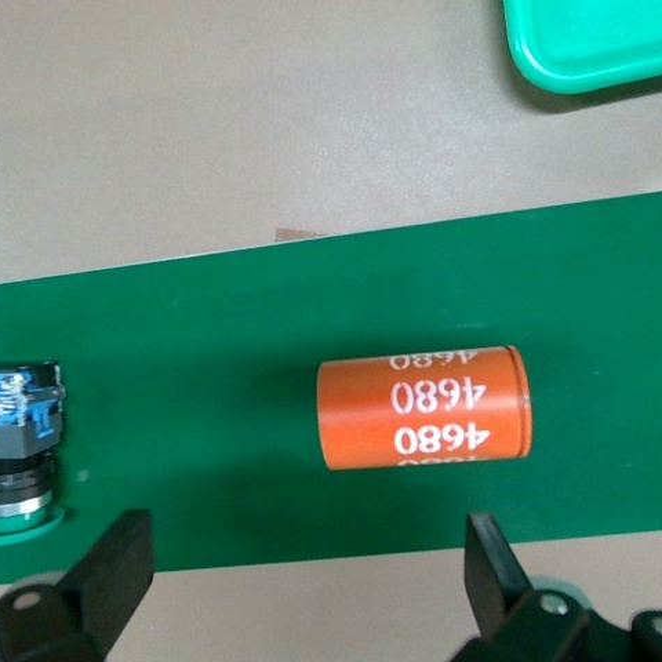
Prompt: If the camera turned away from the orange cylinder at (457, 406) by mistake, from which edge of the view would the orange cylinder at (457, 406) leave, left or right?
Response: right

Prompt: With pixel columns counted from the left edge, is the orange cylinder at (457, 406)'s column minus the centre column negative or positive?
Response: positive

